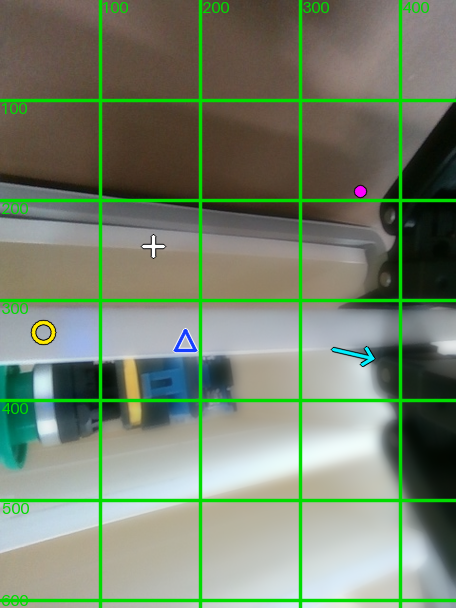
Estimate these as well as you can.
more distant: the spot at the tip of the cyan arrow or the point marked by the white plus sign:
The point marked by the white plus sign.
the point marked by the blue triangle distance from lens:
99 mm.
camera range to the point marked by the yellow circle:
87 mm.
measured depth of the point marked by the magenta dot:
225 mm.
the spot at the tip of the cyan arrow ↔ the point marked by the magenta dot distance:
132 mm.
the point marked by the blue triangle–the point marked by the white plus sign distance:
123 mm.
